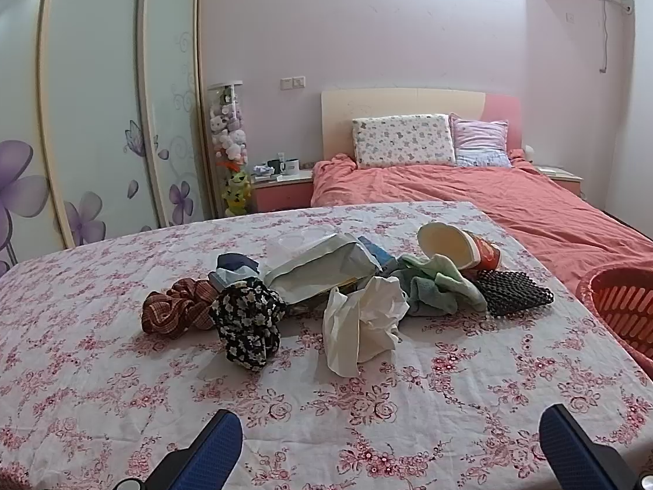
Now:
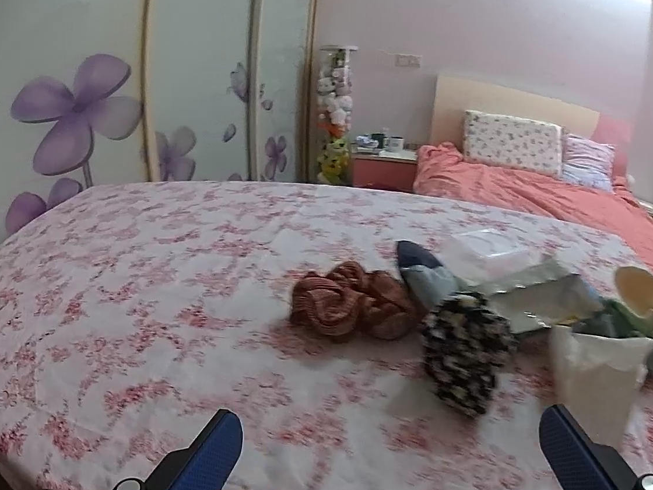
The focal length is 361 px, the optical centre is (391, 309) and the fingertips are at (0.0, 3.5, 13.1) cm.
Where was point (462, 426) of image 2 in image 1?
[249, 378]
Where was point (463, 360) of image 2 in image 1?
[234, 327]
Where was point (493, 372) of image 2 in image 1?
[265, 333]
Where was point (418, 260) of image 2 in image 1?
[226, 265]
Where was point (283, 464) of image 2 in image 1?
[129, 421]
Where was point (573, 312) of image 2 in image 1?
[353, 275]
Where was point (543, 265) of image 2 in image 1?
[324, 243]
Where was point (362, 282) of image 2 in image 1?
[189, 291]
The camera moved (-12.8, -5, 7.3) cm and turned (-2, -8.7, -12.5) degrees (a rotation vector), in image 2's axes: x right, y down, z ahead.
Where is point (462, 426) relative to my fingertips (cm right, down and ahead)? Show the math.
In image 1: (249, 378)
Lens distortion: too large to triangulate
Depth by eye: about 21.8 cm
Right of the camera: about 4.5 cm
Down from the camera: about 7.4 cm
From the fingertips = (right, down, depth) - fingertips = (4.5, 7.4, 21.8) - (0.0, 3.5, 13.1) = (4.5, 3.9, 8.7) cm
Between the fingers? no
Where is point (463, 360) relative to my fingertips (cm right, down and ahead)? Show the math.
In image 1: (234, 327)
Lens distortion: too large to triangulate
Depth by eye: about 21.7 cm
Right of the camera = (x - centre x) * depth / focal length = (463 - 391) * 21.7 / 361 = 4.3 cm
Down from the camera = (y - centre y) * depth / focal length = (360 - 309) * 21.7 / 361 = 3.1 cm
From the fingertips = (right, down, depth) - fingertips = (4.3, 3.1, 21.7) - (0.0, 3.5, 13.1) = (4.3, -0.4, 8.6) cm
Between the fingers? no
